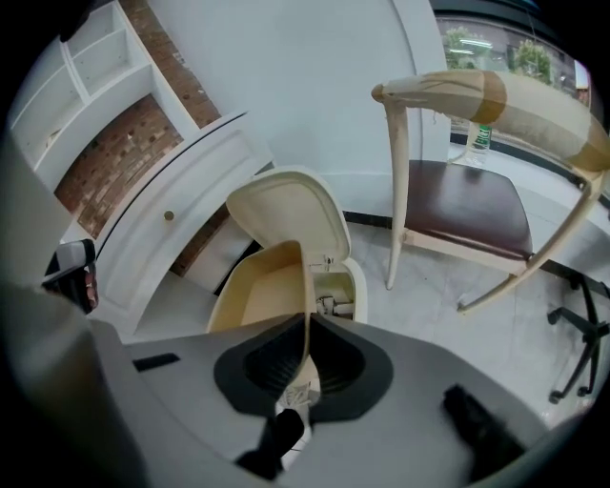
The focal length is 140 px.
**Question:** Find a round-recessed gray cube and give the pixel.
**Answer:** no round-recessed gray cube in view

**Question:** is there a white cabinet here
(Y/N)
**Answer:** Y

**Question:** Checking: how far is the spot at (403, 283) from the spot at (343, 167) in cm?
**Answer:** 59.1

**Question:** From the camera, how far is the spot at (232, 170) in cm?
**Answer:** 30.4

